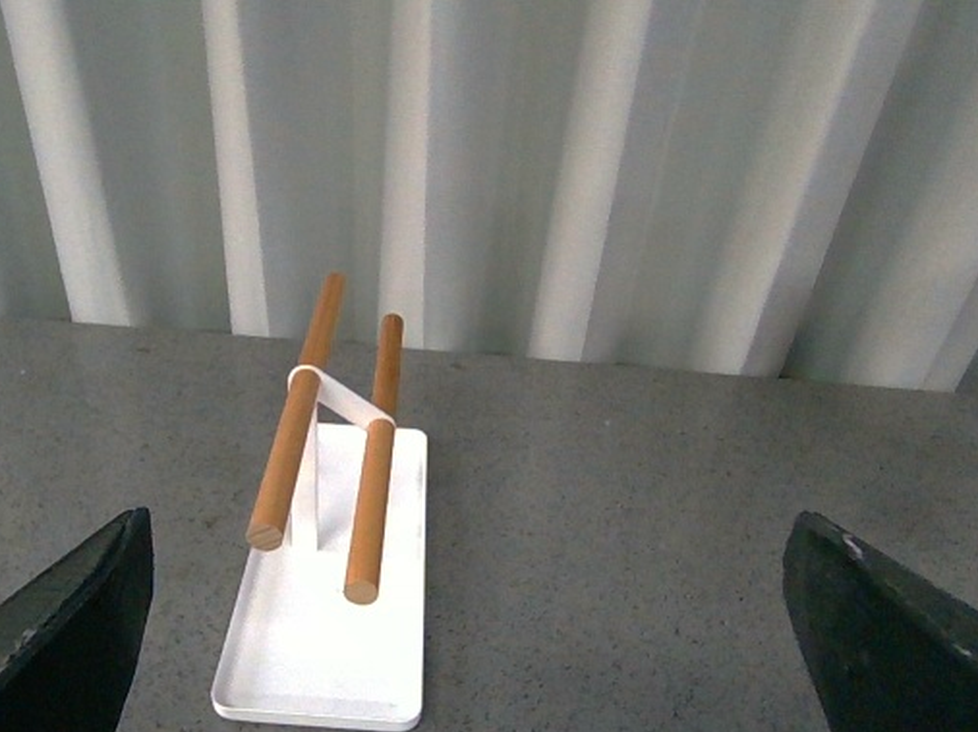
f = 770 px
the tray seen at column 325, row 647 left/right of gripper: left
the tray seen at column 325, row 647 offset above or below gripper aim (wrist camera): 27.1 cm down
axial distance tip to the tray seen at column 325, row 647: 21.7 cm
